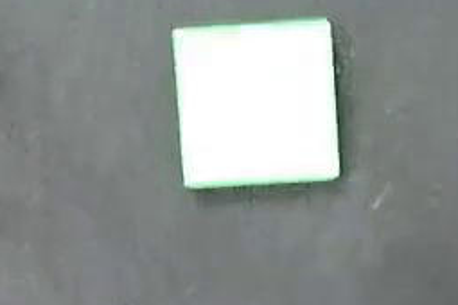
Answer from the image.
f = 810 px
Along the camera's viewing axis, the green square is 19.7 centimeters out.
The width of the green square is 3.9 centimeters.
